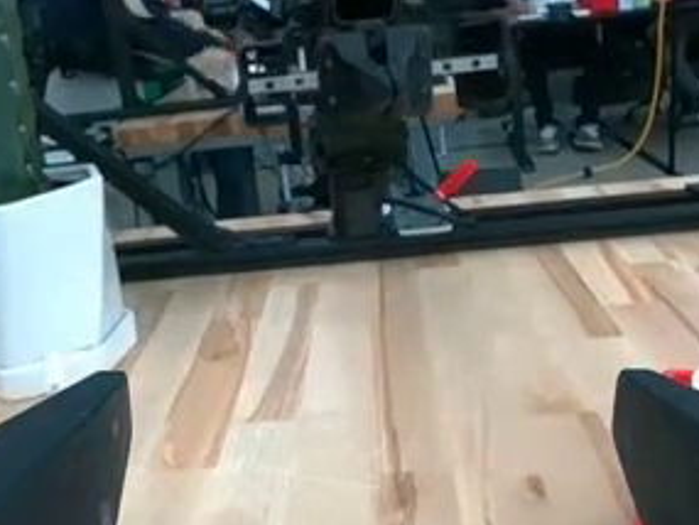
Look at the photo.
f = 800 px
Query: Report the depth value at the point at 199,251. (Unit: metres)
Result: From where the picture was taken, the point at 199,251 is about 0.778 metres away.
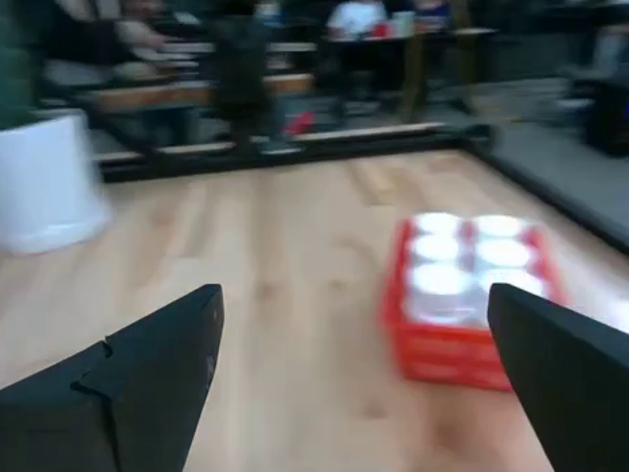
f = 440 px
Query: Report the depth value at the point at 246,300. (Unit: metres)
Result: From where the picture was taken, the point at 246,300 is about 0.397 metres away.
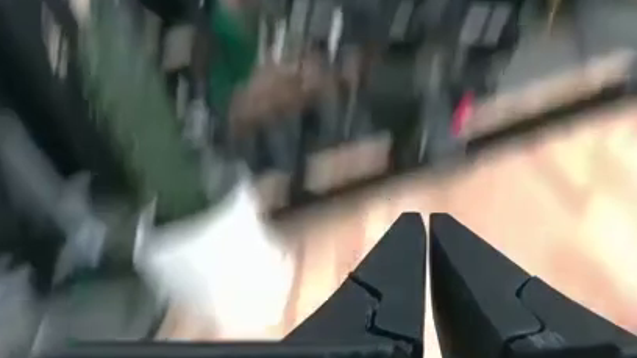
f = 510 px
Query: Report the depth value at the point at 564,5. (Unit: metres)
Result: From where the picture was taken, the point at 564,5 is about 3.863 metres away.
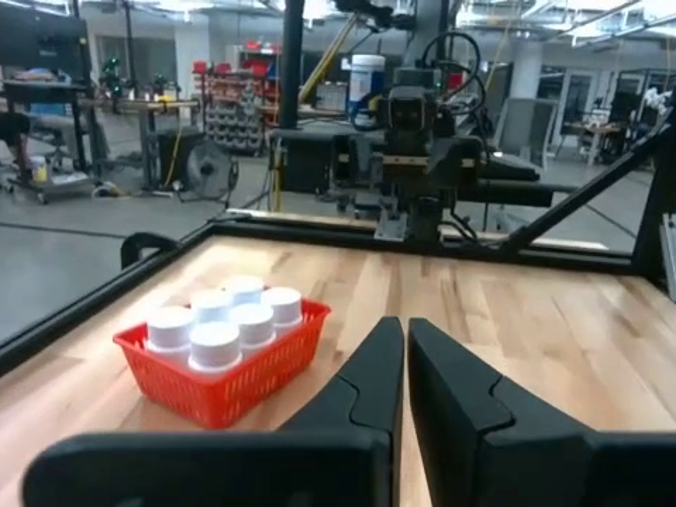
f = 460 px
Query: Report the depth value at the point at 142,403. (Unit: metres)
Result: From where the picture was taken, the point at 142,403 is about 0.365 metres away.
